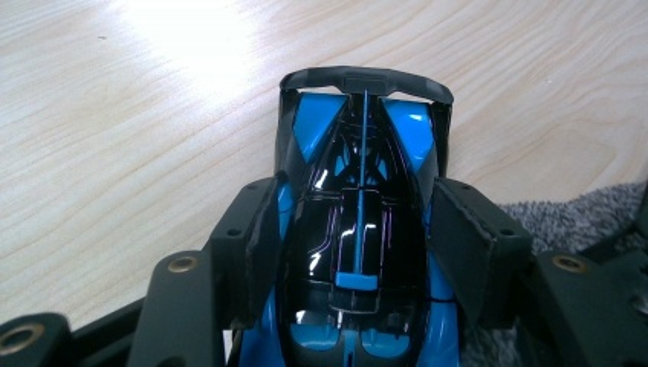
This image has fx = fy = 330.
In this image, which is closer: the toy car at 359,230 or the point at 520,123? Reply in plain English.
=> Of the point at 520,123 and the toy car at 359,230, the one nearer the lens is the toy car at 359,230.
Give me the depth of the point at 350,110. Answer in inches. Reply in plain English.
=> The point at 350,110 has a depth from the camera of 5 in.
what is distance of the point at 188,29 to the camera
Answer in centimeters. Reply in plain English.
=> The z-distance from the camera to the point at 188,29 is 20 cm.
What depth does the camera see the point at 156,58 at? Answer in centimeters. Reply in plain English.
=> The point at 156,58 lies at roughly 19 cm from the camera.
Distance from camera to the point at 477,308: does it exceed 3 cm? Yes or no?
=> yes
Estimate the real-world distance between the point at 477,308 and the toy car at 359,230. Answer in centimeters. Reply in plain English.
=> Taking depth into account, the point at 477,308 and the toy car at 359,230 are 3 cm apart.
